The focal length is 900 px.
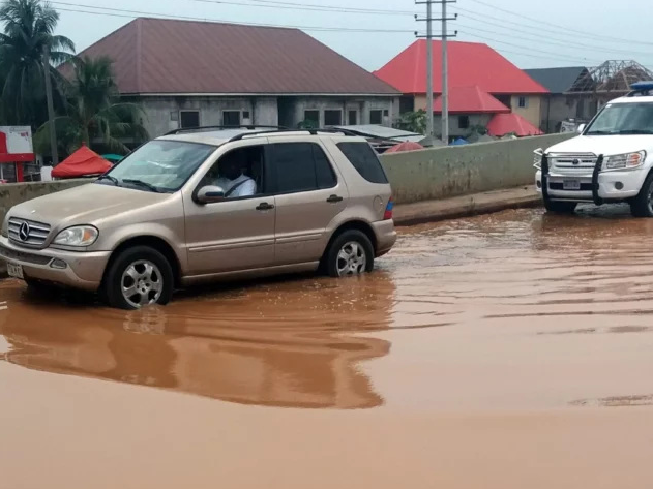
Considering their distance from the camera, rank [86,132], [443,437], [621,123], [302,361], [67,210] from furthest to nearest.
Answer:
[86,132] > [621,123] > [67,210] > [302,361] > [443,437]

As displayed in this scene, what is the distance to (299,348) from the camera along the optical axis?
6588 millimetres

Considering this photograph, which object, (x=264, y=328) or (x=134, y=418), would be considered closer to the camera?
(x=134, y=418)

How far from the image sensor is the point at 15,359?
20.7 feet

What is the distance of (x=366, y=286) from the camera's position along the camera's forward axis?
911 centimetres

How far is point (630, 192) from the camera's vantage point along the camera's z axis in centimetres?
1393

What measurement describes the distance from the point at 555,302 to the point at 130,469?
4.82m

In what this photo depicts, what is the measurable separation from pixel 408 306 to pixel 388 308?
0.20 metres

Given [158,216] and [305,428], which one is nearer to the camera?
[305,428]

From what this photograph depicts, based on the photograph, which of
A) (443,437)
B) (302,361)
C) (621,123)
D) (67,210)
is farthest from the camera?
(621,123)

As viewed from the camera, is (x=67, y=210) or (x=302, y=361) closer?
(x=302, y=361)

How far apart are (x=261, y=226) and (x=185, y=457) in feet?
14.7

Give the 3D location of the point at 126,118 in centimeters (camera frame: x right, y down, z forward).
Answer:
(-990, -626, 4488)

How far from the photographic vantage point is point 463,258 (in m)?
10.8

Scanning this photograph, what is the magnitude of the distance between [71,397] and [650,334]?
13.9 feet

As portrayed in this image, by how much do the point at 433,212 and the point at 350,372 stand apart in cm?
907

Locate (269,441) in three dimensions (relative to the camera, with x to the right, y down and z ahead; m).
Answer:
(-0.30, 1.03, 4.73)

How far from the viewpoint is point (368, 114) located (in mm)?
54137

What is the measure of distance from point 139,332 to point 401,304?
245cm

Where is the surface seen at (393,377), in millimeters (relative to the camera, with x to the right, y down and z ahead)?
(437, 867, 5852)

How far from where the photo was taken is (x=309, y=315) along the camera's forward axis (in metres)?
7.75

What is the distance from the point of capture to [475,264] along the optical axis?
34.2 ft

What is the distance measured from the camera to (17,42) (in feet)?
171
